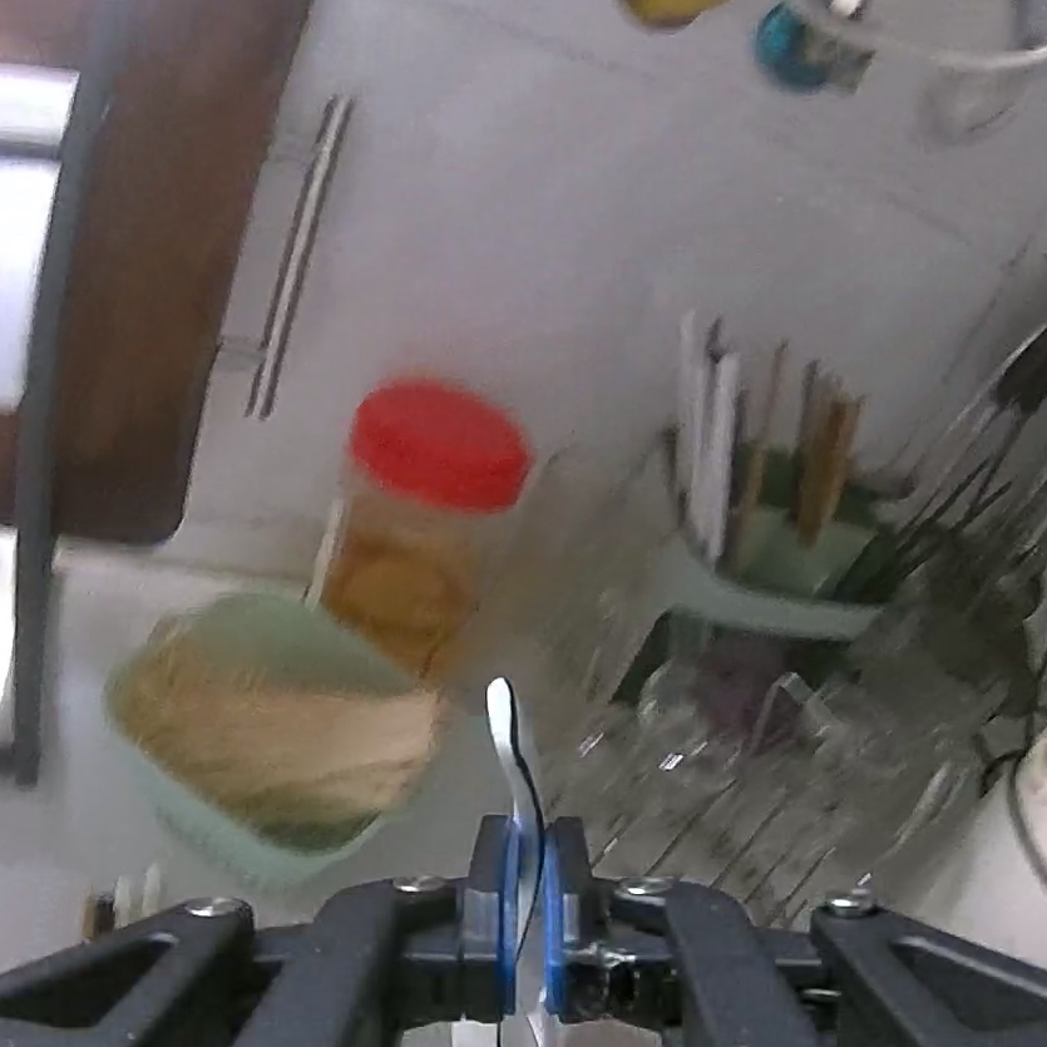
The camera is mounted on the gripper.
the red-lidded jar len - 14.2 centimeters
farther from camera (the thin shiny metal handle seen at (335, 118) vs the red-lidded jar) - the red-lidded jar
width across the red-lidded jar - 8.4 centimeters
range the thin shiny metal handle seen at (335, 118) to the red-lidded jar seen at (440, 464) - 17.1 centimeters
